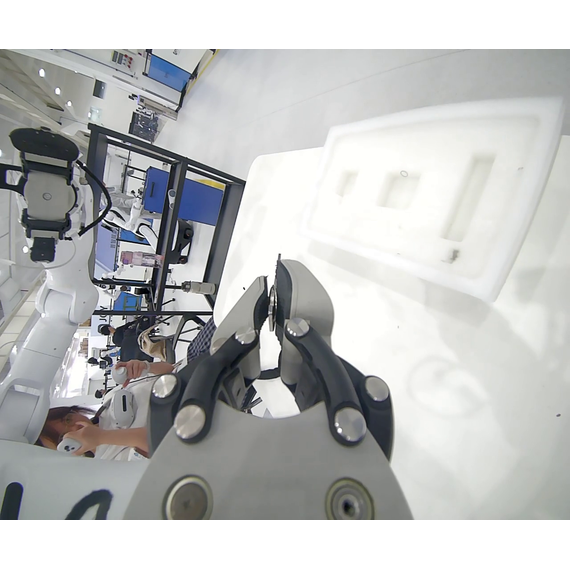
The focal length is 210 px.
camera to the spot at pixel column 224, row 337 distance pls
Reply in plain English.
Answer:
That's 8.9 cm.
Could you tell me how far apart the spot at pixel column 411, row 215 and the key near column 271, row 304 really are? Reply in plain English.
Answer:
I'd say 25.3 cm.
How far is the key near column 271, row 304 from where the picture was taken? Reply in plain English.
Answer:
Looks like 11.3 cm.
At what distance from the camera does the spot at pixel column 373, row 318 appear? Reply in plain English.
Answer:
The depth is 32.5 cm.
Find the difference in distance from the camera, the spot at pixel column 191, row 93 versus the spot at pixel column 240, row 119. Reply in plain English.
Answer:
Roughly 228.3 cm farther from the camera.
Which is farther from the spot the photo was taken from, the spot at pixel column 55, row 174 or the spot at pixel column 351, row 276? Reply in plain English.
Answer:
The spot at pixel column 351, row 276 is further.
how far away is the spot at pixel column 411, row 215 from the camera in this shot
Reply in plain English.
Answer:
Depth: 26.5 cm.
